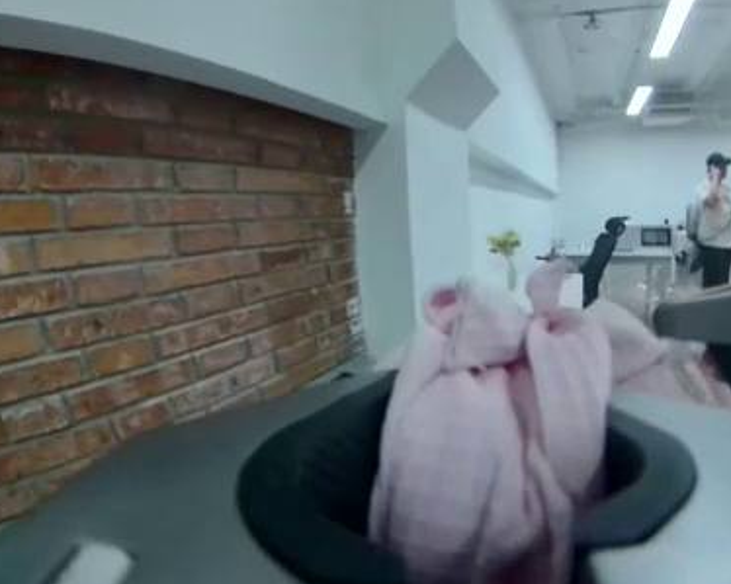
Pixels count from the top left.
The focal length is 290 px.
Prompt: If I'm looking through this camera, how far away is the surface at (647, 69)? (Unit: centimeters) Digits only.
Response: 188

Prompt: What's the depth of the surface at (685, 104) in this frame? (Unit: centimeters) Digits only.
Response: 210

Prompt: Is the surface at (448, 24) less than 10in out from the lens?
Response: No

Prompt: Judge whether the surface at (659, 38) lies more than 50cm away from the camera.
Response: Yes

